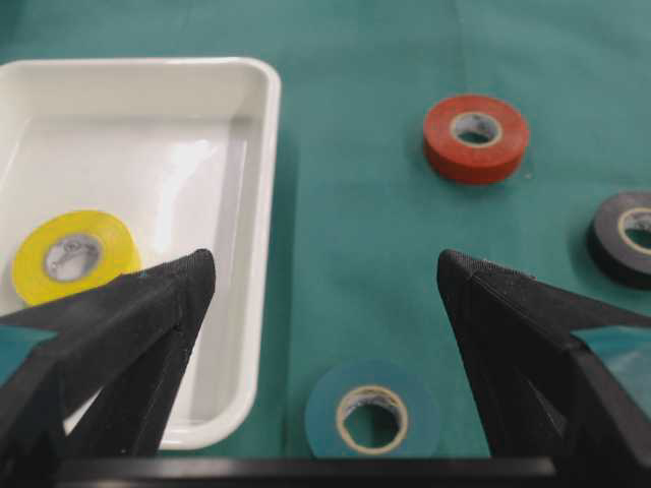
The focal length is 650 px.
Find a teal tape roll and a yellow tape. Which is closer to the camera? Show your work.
Teal tape roll: pixel (358, 383), depth ≈ 36.5 cm
Yellow tape: pixel (89, 241), depth ≈ 42.2 cm
Depths: 36.5 < 42.2
Answer: teal tape roll
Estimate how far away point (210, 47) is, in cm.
57.1
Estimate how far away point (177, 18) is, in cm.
59.8
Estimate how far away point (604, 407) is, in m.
0.09
